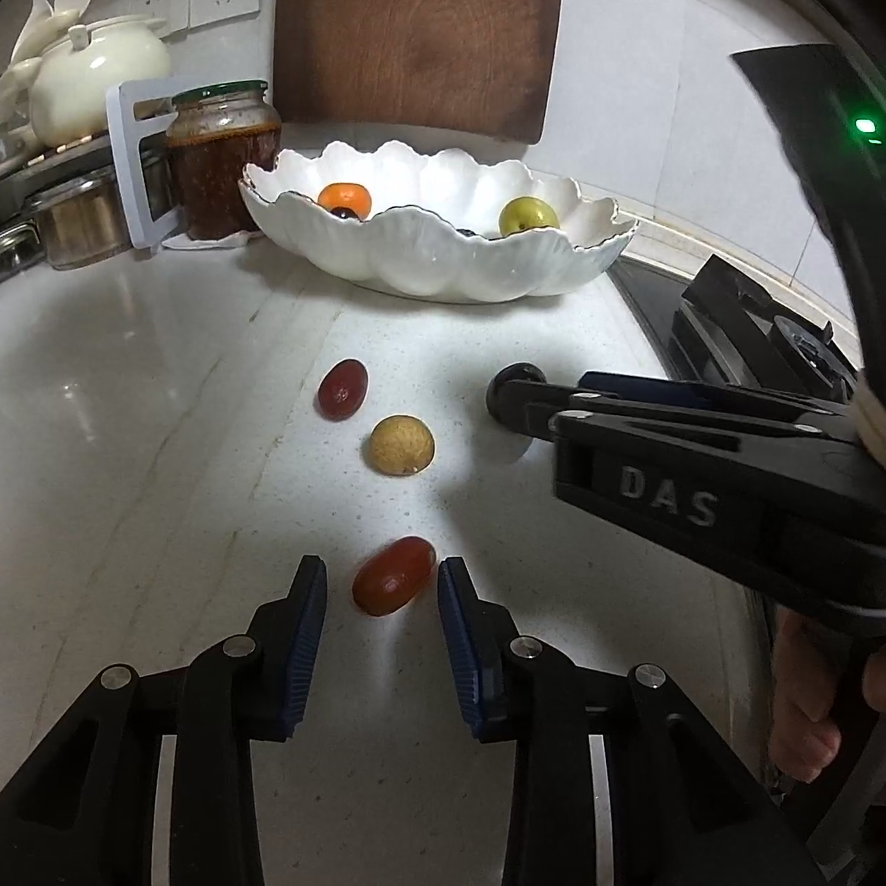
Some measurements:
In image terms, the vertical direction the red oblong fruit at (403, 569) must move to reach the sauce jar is up.
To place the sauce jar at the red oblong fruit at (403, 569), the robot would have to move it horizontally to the right in the image.
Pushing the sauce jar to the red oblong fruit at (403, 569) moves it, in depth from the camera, closer
